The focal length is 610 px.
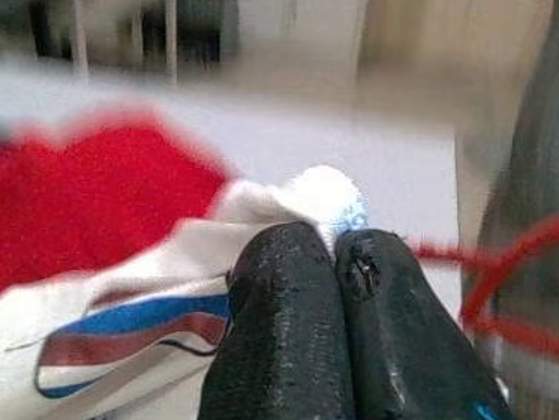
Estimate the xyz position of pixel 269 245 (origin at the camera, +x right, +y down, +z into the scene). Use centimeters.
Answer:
(-0.1, 0.5, 8.4)

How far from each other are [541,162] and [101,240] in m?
0.56

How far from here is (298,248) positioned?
0.08 meters

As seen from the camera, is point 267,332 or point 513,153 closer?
point 267,332

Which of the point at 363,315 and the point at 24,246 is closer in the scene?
the point at 363,315

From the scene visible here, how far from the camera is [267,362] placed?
6.2 centimetres

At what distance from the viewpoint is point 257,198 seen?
0.347ft

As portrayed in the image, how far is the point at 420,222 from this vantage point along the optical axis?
1.780ft

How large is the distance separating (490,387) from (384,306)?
0.047 feet

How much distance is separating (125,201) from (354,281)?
292mm

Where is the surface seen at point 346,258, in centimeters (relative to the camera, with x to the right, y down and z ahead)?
(0.9, 0.7, 8.4)

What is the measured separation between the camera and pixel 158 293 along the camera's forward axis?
0.385 feet

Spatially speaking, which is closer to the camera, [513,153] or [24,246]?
[24,246]

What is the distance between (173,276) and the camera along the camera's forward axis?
0.12 m

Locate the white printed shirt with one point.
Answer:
(93, 341)

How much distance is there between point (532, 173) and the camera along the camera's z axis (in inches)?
28.58

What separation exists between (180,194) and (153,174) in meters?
0.02

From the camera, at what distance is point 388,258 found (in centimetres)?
8.1
